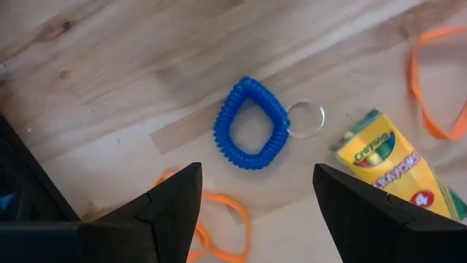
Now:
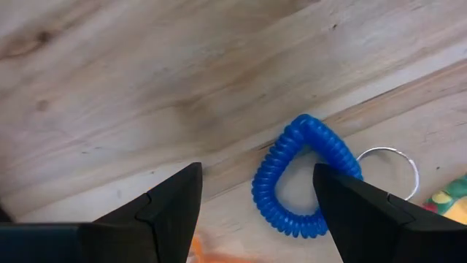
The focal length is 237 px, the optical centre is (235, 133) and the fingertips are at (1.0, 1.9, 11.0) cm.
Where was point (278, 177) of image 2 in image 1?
[229, 127]
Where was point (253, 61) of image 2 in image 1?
[210, 40]
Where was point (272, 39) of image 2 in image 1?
[222, 24]
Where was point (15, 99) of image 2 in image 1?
[46, 71]
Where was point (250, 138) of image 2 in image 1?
[212, 94]
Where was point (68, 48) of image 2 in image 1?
[83, 33]
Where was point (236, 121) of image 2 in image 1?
[201, 82]
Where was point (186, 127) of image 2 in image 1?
[165, 88]
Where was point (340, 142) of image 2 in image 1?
[274, 98]
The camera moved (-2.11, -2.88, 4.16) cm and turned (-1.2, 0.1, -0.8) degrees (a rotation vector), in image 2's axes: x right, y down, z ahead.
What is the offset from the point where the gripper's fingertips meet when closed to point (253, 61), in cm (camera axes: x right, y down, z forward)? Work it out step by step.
Same point in image 1: (210, 40)
Lens distortion: small
With the camera's turn undone = (210, 40) rotated by (1.2, -0.1, 0.8) degrees = (211, 34)
Parallax in x = 211 - 253 = -42 px
Pixels from centre = 211 - 235 = -24 px
Depth = (focal length × move right - pixels from centre × move ahead) / parallax = (237 × (-2.11) - (-24) × 4.16) / (-42) = (-500.07 - (-99.84)) / (-42) = -400.23 / (-42) = 9.5 cm
Right of the camera = (x - centre x) × depth / focal length = (253 - 235) × 9.5 / 237 = 0.7 cm
Down from the camera = (y - centre y) × depth / focal length = (61 - 133) × 9.5 / 237 = -2.9 cm
Offset = (right, down, depth) - fingertips = (0.7, -2.9, 9.5) - (1.0, 1.9, 11.0) = (-0.3, -4.8, -1.5) cm
If I closed now, would that point be between the fingertips? no
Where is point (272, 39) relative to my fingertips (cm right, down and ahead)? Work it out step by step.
Same point in image 1: (222, 24)
Lens distortion: small
With the camera's turn undone = (222, 24) rotated by (1.2, -0.1, 0.8) degrees = (223, 18)
Parallax in x = 223 - 272 = -49 px
Pixels from centre = 223 - 235 = -12 px
Depth = (focal length × move right - pixels from centre × move ahead) / parallax = (237 × (-2.11) - (-12) × 4.16) / (-49) = (-500.07 - (-49.92)) / (-49) = -450.15 / (-49) = 9.2 cm
Right of the camera = (x - centre x) × depth / focal length = (272 - 235) × 9.2 / 237 = 1.4 cm
Down from the camera = (y - centre y) × depth / focal length = (39 - 133) × 9.2 / 237 = -3.6 cm
Offset = (right, down, depth) - fingertips = (1.4, -3.6, 9.2) - (1.0, 1.9, 11.0) = (0.4, -5.5, -1.8) cm
If I closed now, would that point be between the fingertips? no
